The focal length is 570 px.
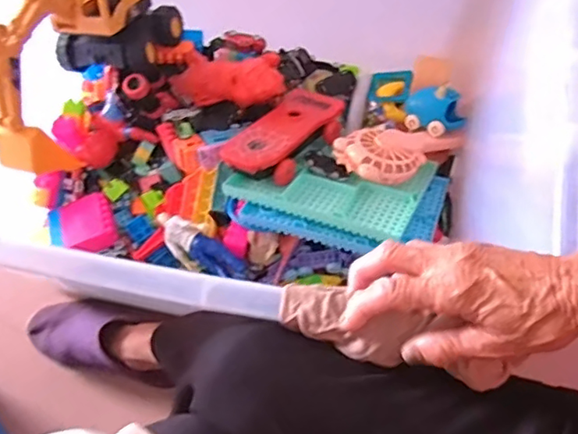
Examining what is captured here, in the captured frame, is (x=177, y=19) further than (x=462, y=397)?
Yes

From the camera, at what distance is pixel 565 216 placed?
0.416 metres

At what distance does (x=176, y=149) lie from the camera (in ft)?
2.764

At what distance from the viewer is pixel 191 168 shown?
838 mm

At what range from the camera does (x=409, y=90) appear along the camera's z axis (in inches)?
34.04

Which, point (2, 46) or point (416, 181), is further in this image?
point (416, 181)

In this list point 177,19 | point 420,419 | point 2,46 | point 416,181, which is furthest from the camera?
point 177,19

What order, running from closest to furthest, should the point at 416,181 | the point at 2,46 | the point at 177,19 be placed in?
the point at 2,46, the point at 416,181, the point at 177,19

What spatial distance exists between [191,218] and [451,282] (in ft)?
1.661

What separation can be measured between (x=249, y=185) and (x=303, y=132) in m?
0.107

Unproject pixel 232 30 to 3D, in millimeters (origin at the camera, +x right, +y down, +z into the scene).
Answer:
(-88, -295, 901)

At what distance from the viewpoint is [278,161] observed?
0.737 m

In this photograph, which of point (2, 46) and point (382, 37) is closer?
point (2, 46)

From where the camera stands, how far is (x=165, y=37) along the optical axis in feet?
2.756

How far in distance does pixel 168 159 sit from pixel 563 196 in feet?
2.006

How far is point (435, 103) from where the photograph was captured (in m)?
0.783

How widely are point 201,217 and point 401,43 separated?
0.399 meters

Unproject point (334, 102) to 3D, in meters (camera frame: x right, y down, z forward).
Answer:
(0.066, -0.166, 0.822)

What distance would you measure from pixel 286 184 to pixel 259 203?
4.4 centimetres

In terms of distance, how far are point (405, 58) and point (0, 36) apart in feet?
1.819

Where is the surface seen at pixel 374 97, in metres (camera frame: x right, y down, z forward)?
(0.134, -0.187, 0.885)

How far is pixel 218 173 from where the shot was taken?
0.804 meters

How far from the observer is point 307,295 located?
403 mm
